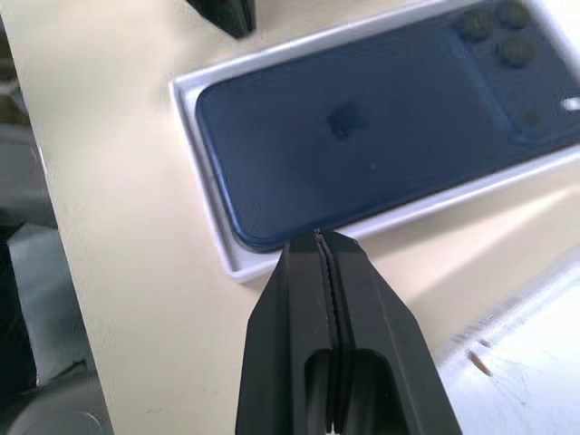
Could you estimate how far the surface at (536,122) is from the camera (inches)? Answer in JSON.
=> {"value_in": 5.9}
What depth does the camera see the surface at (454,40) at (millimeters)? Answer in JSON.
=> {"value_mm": 162}
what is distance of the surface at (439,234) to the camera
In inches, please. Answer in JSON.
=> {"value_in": 5.7}
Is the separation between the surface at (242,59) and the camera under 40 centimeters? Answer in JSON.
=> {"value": true}
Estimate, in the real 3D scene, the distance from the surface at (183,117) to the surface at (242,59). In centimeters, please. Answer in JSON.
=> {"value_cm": 4.0}
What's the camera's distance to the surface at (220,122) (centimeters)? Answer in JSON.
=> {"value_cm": 15.7}
